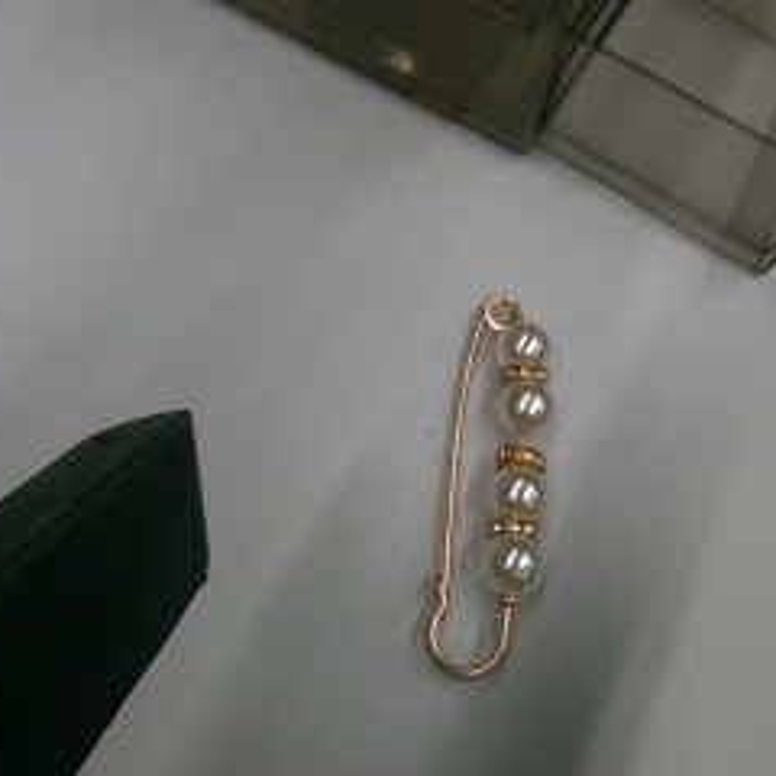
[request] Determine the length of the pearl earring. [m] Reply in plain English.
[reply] Probably 0.077 m.
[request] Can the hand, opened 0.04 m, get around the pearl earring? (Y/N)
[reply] Y.
